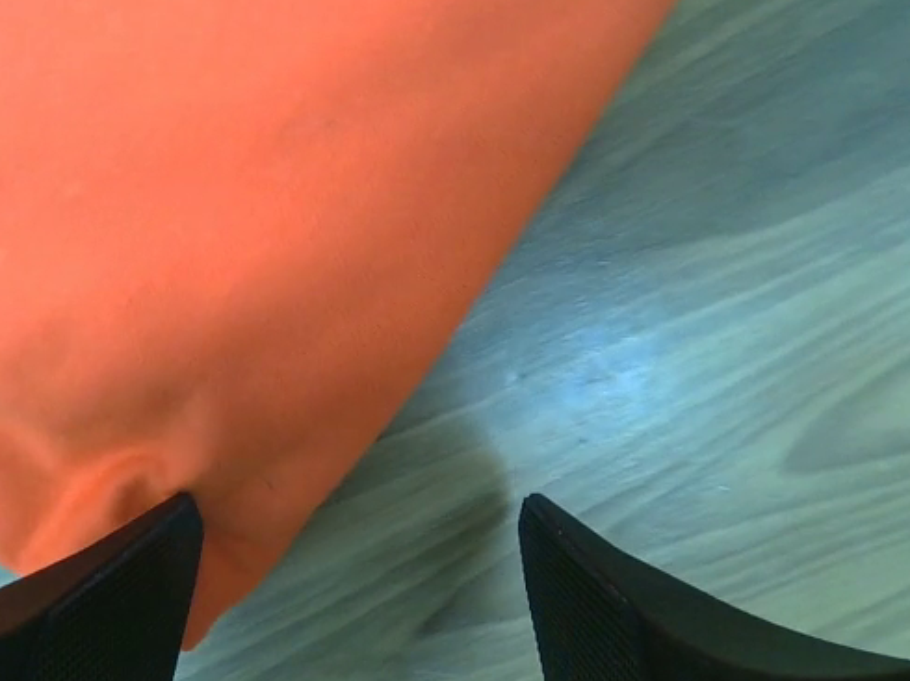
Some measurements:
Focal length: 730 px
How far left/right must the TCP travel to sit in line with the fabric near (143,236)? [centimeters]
Maybe 4.1 cm left.
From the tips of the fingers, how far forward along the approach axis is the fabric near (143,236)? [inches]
Approximately 1.4 in.
